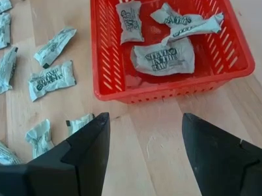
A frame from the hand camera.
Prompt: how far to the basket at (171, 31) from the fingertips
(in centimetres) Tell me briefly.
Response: From the fingertips, the distance to the basket at (171, 31) comes to 12.7 cm.

